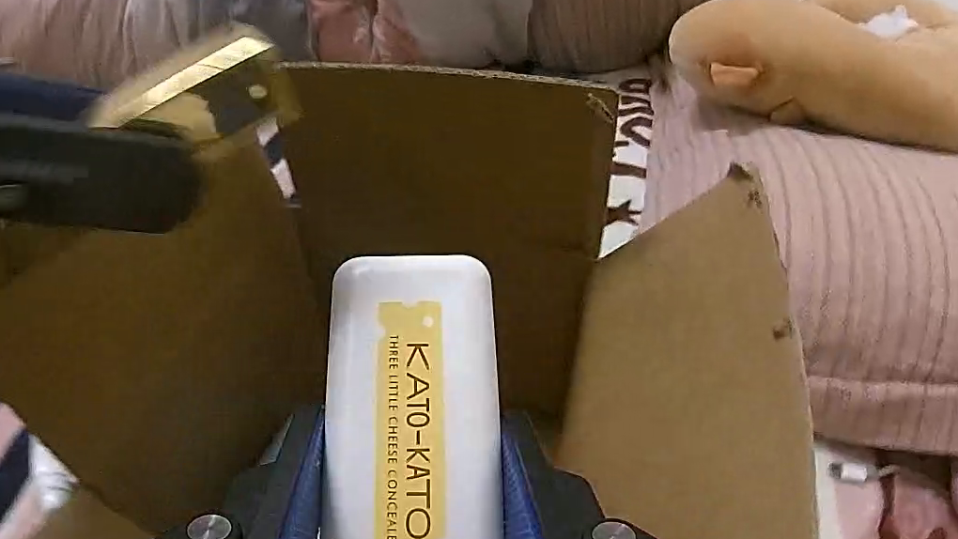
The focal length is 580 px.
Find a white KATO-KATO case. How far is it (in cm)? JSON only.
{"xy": [411, 512], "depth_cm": 9.7}
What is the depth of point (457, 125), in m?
0.193
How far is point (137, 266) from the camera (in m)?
0.174
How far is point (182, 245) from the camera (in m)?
0.194
